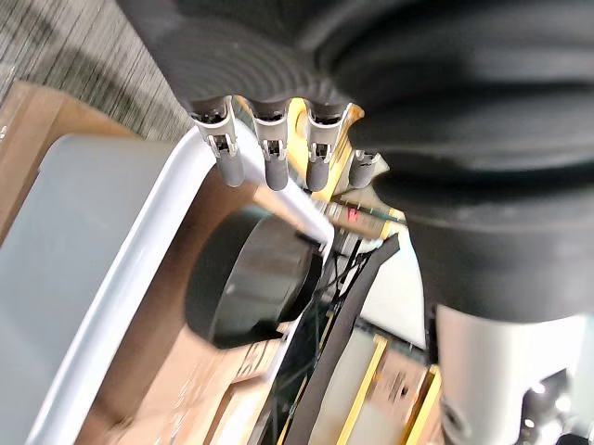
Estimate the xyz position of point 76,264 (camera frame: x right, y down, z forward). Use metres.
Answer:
(-0.198, 0.028, 0.240)

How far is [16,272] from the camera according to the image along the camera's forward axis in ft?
0.933

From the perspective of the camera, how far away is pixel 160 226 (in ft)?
0.680

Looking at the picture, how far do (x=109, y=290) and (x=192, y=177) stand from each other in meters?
0.102

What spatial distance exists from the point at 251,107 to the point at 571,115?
0.100m

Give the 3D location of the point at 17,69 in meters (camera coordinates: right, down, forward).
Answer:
(-0.455, -0.256, 0.425)

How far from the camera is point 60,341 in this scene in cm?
22.0

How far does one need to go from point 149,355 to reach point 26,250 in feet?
0.616

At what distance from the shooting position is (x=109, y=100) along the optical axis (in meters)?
0.552

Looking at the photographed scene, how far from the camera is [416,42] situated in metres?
0.045

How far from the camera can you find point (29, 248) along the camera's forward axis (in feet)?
0.934

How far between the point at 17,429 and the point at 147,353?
0.362 feet

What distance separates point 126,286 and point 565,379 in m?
0.236

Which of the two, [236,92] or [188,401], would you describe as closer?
[236,92]

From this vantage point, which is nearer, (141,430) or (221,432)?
(141,430)

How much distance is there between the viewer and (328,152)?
14.5cm

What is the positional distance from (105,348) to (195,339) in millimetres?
69

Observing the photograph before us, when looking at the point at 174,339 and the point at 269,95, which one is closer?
the point at 269,95

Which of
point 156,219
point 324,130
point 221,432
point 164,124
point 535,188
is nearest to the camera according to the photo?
point 535,188

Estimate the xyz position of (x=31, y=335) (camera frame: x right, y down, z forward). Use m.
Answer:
(-0.243, 0.091, 0.243)

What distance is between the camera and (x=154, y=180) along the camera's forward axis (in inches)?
8.60

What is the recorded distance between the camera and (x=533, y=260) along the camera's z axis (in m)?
0.049

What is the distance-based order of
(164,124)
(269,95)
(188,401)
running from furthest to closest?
(164,124) > (188,401) > (269,95)
